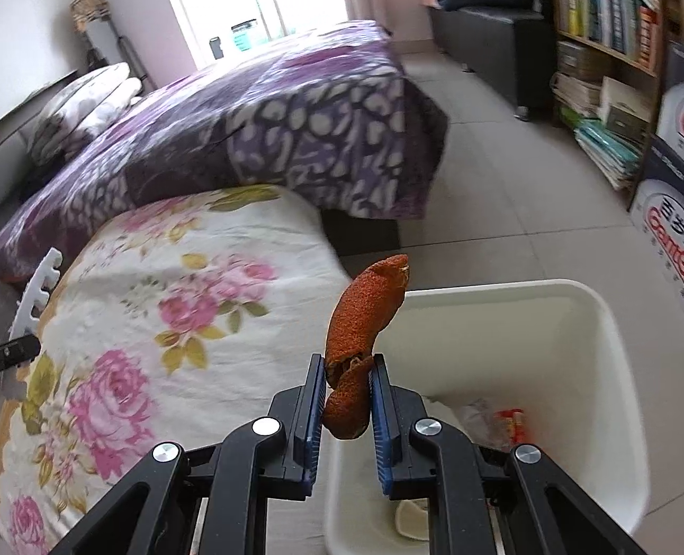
farther target (the spot at x=544, y=234, the spot at x=273, y=14): The spot at x=273, y=14.
the spot at x=413, y=276 compared to the spot at x=538, y=393, nearer: The spot at x=538, y=393.
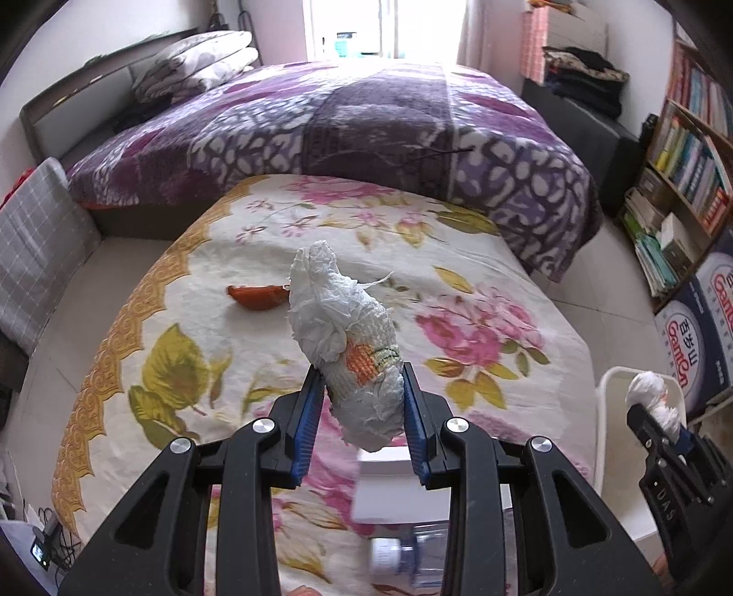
farther target (the spot at x=346, y=249, the spot at x=372, y=434): The spot at x=346, y=249.
the spot at x=248, y=406 compared to the spot at x=189, y=156, nearer: The spot at x=248, y=406.
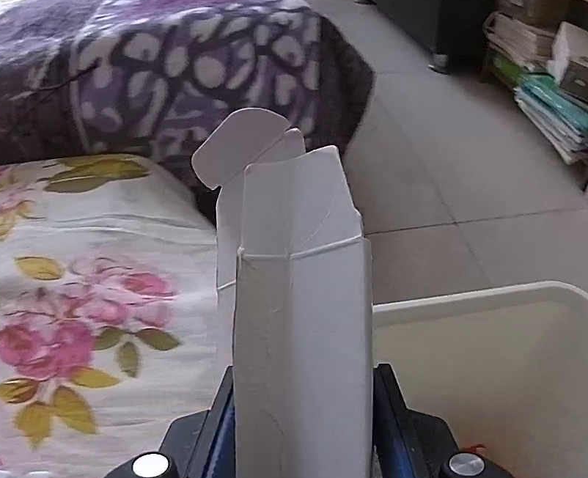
farther target (the spot at x=355, y=114, the spot at x=121, y=146): The spot at x=355, y=114.
the spot at x=327, y=463 compared to the spot at x=189, y=113, nearer: The spot at x=327, y=463.
